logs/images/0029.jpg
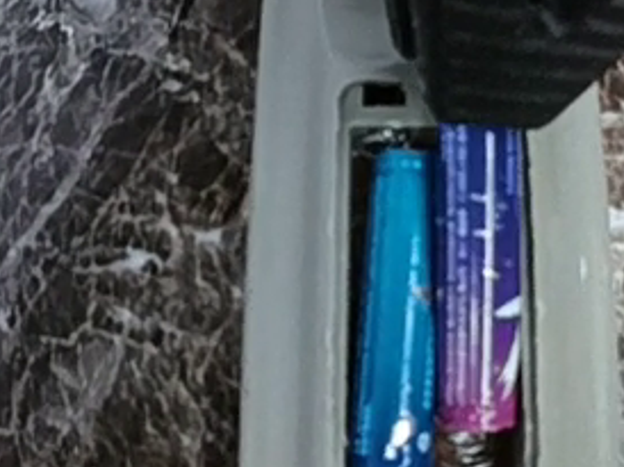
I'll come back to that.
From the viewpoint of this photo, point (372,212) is 10 cm away.
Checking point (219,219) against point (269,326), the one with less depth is point (269,326).
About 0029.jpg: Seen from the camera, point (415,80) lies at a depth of 10 cm.
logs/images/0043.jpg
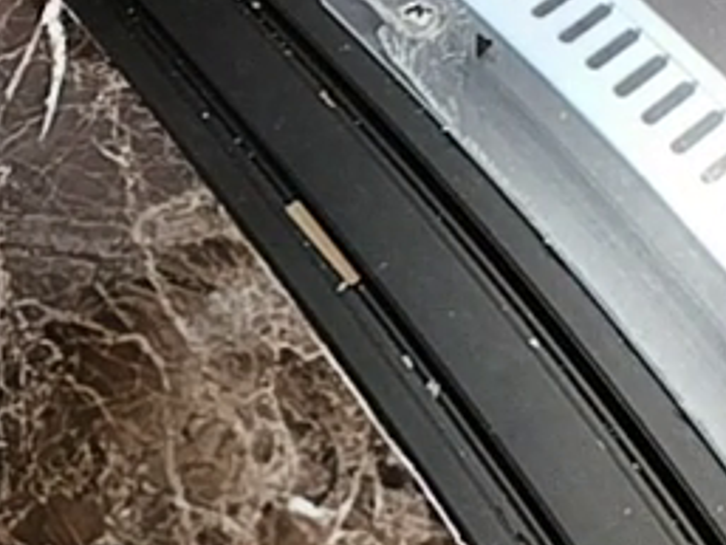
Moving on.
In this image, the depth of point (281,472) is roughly 23 cm.
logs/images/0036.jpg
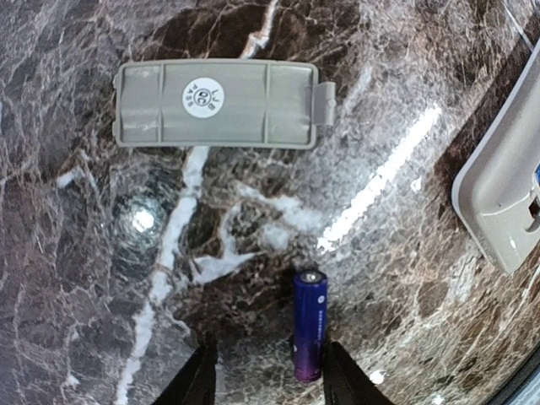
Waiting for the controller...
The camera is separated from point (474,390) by 12 cm.
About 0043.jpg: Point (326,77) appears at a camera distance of 27 cm.
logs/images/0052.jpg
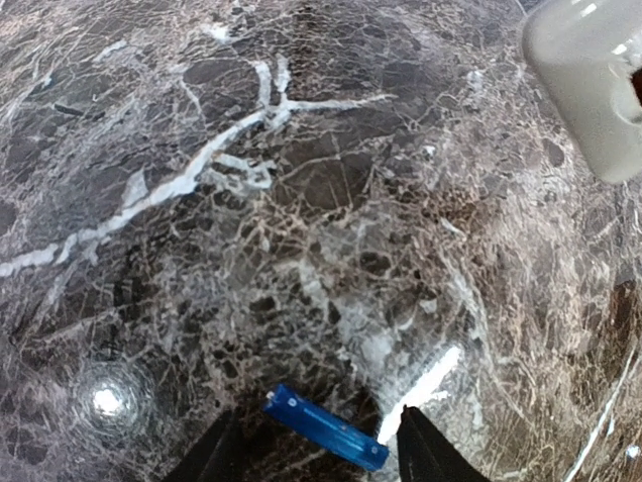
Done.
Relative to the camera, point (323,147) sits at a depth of 12 cm.
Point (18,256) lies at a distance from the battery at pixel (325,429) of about 12 cm.
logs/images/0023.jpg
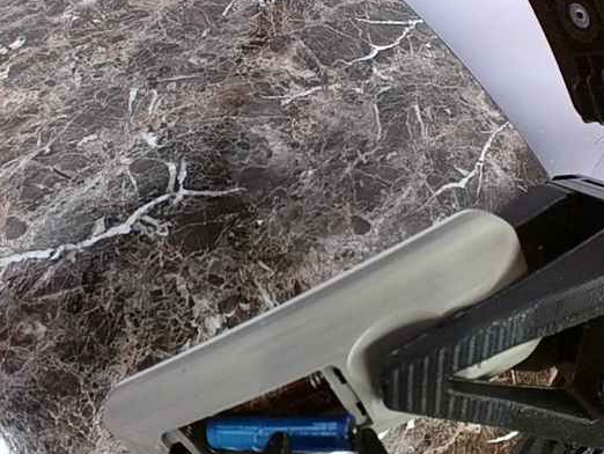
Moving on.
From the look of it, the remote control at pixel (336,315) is 9 cm from the camera.
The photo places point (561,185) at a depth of 11 cm.
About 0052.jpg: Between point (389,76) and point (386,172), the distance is 5 cm.
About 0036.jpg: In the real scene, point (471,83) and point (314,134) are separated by 6 cm, point to point.
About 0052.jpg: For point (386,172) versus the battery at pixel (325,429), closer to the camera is the battery at pixel (325,429).
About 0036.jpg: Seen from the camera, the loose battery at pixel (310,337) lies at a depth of 8 cm.
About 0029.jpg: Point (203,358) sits 12 cm from the camera.
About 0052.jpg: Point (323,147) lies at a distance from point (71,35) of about 13 cm.
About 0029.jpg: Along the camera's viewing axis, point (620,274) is 11 cm out.
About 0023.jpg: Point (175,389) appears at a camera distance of 10 cm.
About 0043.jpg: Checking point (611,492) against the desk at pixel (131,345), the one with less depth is point (611,492).
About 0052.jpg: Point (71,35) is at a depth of 11 cm.
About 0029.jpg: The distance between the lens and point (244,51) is 13 cm.
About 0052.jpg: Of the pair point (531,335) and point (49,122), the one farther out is point (531,335).
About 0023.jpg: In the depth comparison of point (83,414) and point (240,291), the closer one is point (83,414).
